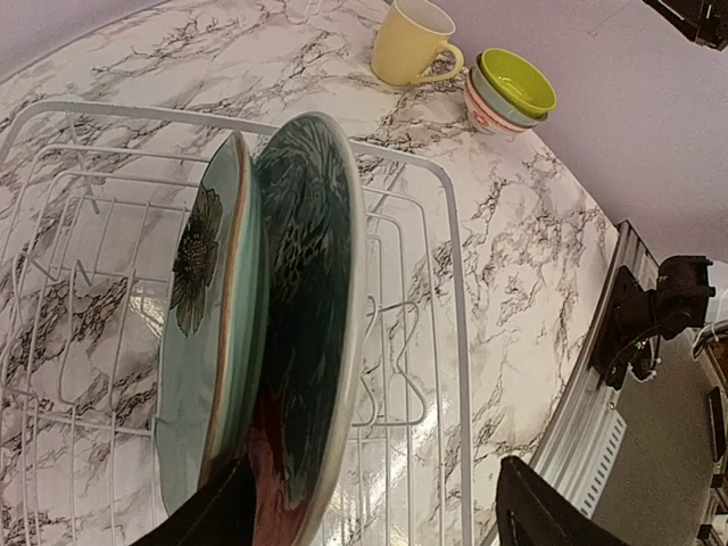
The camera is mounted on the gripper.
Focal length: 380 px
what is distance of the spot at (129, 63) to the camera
32 cm
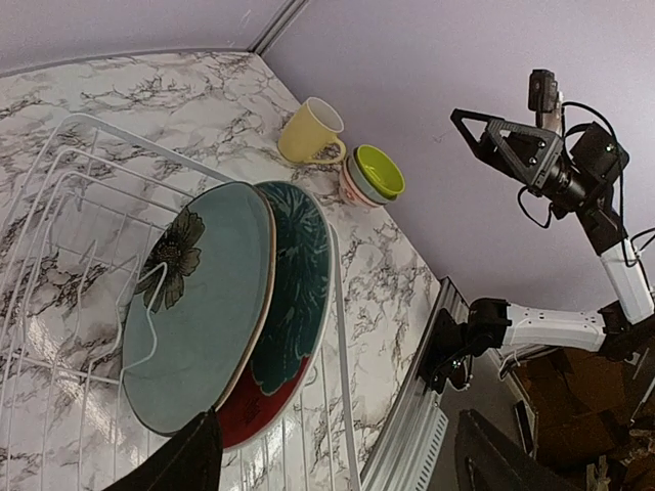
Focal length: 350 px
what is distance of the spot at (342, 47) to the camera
67 cm
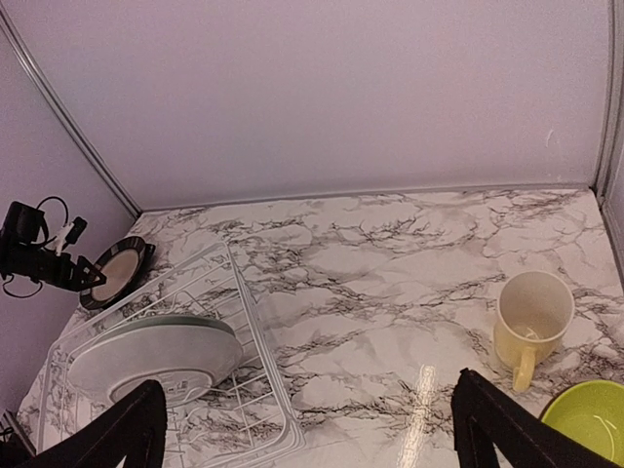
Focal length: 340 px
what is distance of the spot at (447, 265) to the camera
44 cm
